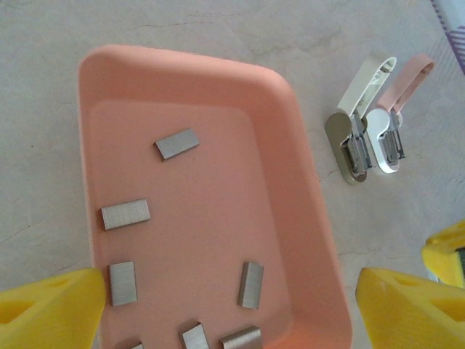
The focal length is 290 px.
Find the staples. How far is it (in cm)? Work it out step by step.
Location: (176, 142)
Endpoints: (173, 134), (182, 153)
Apparent span = sqrt((182 - 173)^2 + (153 - 134)^2) = 21 px
Actual span ≈ 1.3 cm
Depth = focal length * actual span / apparent span = 290 * 1.3 / 21 = 18.0 cm
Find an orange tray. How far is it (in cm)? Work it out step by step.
Location: (305, 219)
Endpoints: (197, 55), (226, 335)
Apparent span = sqrt((226 - 197)^2 + (335 - 55)^2) = 281 px
Actual span ≈ 16.4 cm
Depth = focal length * actual span / apparent span = 290 * 16.4 / 281 = 16.9 cm
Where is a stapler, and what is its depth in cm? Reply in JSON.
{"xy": [359, 147], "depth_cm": 25.3}
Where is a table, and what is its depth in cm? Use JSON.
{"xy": [219, 30], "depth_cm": 23.3}
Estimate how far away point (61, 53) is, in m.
0.17
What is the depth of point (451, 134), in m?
0.40
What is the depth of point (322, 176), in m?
0.25
